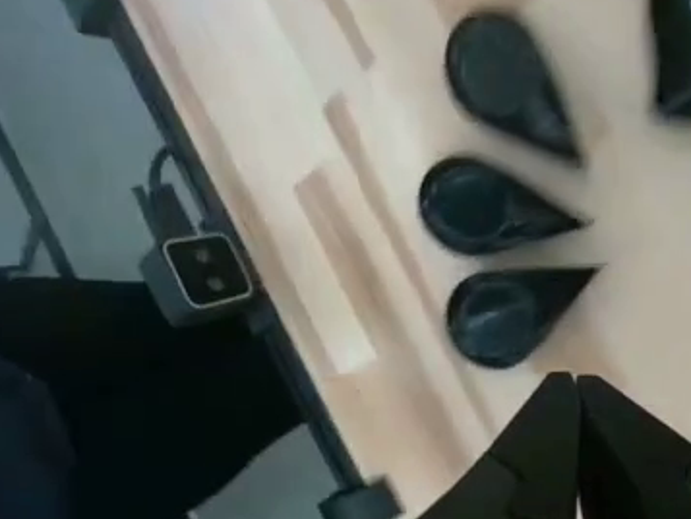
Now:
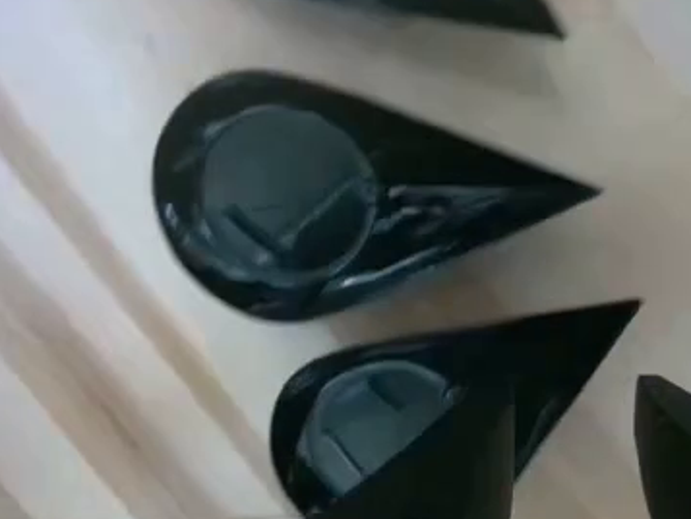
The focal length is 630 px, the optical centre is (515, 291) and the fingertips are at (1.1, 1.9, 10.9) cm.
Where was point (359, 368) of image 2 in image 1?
[491, 283]
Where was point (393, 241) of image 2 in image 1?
[514, 231]
